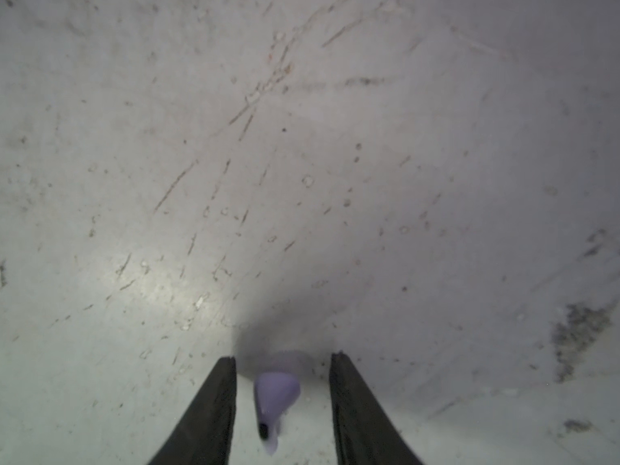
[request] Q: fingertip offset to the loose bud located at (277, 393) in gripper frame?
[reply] Right by 0 millimetres, down by 7 millimetres and back by 3 millimetres.
